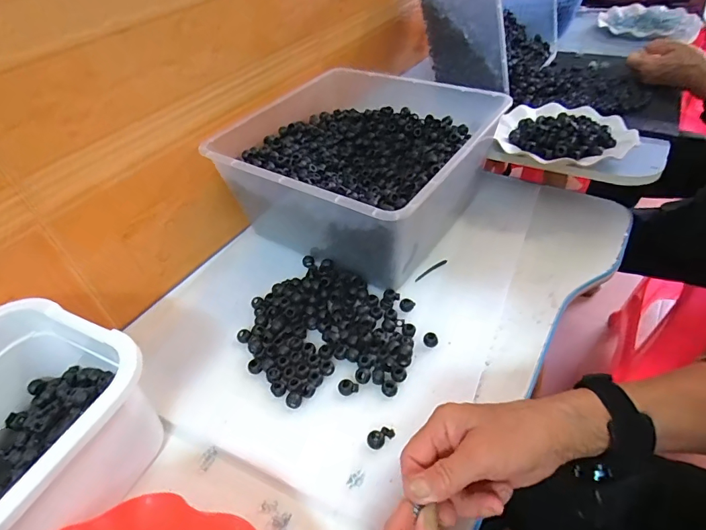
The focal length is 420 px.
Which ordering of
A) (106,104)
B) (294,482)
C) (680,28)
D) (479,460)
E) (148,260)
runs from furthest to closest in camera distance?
1. (680,28)
2. (148,260)
3. (106,104)
4. (294,482)
5. (479,460)

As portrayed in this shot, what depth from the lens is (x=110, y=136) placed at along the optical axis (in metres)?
0.45

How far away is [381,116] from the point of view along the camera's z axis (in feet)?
2.16

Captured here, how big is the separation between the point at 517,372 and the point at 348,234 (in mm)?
229

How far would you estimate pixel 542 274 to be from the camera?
53.1 cm

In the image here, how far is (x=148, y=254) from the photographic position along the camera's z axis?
1.691ft

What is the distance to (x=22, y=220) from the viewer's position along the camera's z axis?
1.307 feet

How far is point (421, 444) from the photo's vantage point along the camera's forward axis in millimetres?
325

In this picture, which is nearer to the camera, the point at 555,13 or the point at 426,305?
the point at 426,305

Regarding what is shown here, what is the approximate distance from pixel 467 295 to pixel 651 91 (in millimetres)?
509

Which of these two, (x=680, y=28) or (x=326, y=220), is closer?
(x=326, y=220)

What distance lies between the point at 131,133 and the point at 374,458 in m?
0.42

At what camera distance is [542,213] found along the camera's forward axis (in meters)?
0.60

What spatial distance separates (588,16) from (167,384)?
119.1cm

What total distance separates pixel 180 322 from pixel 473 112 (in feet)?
1.60

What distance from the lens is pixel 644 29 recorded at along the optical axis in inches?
35.70

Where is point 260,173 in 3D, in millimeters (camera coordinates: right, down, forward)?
(-103, -101, 468)

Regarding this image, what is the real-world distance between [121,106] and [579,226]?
1.939 ft

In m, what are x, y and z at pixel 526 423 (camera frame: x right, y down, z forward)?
(0.123, 0.112, 0.299)

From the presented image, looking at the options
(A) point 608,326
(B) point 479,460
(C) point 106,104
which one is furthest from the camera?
(A) point 608,326

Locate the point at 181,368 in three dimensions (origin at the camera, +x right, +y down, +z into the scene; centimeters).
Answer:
(-18.4, 11.0, 45.2)

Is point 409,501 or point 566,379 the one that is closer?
point 409,501

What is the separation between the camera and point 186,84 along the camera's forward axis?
50.8 cm
